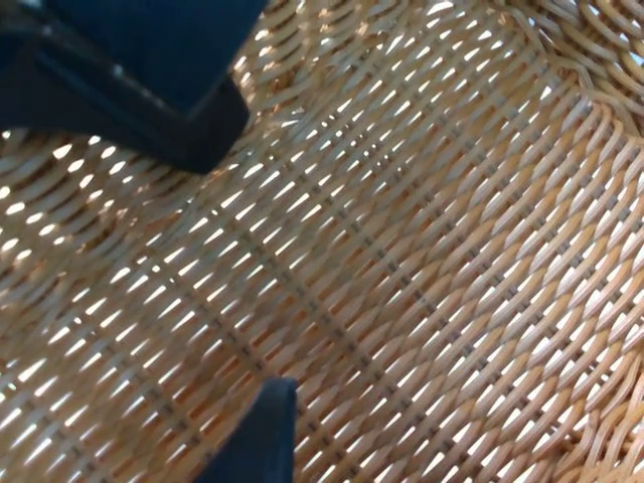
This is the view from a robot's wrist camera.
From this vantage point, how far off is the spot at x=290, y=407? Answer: It's 10.4 cm away.
